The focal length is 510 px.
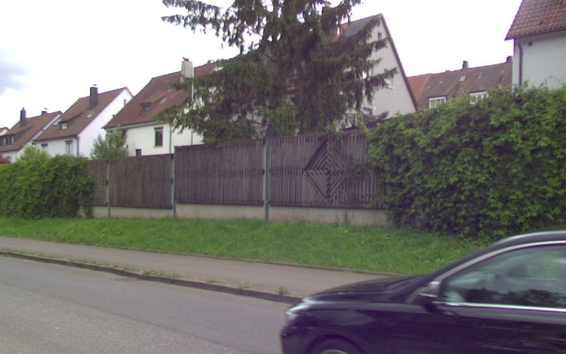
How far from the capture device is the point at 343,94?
62.9 ft

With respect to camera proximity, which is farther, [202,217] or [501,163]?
[202,217]

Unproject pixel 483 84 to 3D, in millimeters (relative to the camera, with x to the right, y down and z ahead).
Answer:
(20531, -9214, 51925)

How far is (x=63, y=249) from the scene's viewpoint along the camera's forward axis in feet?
61.6

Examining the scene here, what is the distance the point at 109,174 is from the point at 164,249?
8.73 meters

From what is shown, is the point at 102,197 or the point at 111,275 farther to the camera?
the point at 102,197

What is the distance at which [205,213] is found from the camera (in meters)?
18.1

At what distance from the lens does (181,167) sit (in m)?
19.0

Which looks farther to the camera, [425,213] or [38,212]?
[38,212]

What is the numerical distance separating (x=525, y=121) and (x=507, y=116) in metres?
0.36

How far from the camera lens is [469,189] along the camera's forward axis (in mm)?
10283

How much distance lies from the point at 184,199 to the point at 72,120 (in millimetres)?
39075

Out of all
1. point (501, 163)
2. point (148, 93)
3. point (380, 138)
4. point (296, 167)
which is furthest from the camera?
point (148, 93)

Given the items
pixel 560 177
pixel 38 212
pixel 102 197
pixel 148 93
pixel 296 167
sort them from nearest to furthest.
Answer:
pixel 560 177, pixel 296 167, pixel 102 197, pixel 38 212, pixel 148 93

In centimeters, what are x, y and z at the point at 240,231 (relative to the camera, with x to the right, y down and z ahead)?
(-125, 160, 1545)

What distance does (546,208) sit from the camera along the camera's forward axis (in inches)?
379

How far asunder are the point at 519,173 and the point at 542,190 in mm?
512

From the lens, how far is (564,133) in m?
9.39

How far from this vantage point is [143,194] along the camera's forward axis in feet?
68.1

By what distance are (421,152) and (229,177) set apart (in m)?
7.40

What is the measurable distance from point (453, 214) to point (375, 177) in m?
2.70

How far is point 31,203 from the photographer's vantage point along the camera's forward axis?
2691 cm

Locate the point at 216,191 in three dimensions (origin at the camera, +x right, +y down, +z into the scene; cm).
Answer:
(-227, 49, 1761)
